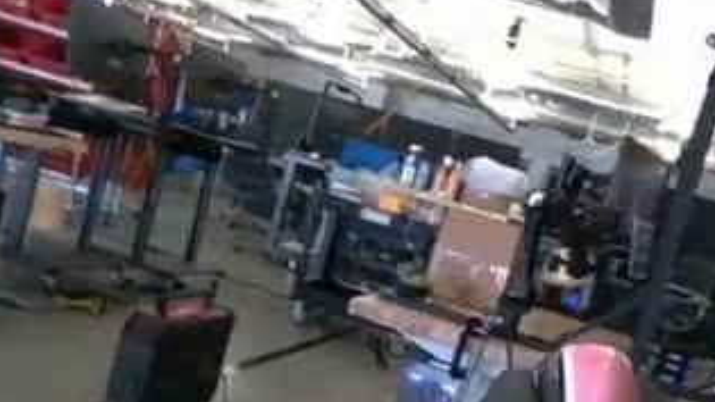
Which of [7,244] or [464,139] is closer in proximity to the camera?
[7,244]

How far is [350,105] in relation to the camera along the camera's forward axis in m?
5.060

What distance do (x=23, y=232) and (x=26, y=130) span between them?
74.2 cm

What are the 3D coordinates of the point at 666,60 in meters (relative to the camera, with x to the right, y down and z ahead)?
(2.094, -0.970, 4.832)

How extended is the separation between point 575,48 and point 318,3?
1.733 metres

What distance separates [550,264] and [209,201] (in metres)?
3.161

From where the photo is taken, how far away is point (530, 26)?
195.73 inches

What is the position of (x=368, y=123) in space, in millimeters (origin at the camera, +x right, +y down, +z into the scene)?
(96, -506, 5047)

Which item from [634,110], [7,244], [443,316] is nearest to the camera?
[443,316]

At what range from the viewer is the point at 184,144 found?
4.631 m

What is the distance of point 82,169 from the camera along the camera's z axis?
14.428ft

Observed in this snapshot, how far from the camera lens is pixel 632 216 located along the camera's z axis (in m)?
3.081

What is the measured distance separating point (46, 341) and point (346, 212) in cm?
188.0

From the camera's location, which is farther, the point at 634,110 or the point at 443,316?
the point at 634,110

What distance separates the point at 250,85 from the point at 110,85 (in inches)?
40.22

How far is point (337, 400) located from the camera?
328.1 centimetres

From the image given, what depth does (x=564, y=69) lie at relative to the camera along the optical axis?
195.20 inches

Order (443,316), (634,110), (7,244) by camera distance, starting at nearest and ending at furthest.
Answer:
1. (443,316)
2. (7,244)
3. (634,110)

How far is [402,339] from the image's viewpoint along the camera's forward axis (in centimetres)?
200.8

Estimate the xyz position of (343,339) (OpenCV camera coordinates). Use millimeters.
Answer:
(-70, 809, 4316)

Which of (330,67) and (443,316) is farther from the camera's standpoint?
(330,67)

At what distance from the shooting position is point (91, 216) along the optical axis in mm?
4468

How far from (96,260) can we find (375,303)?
2.748 metres
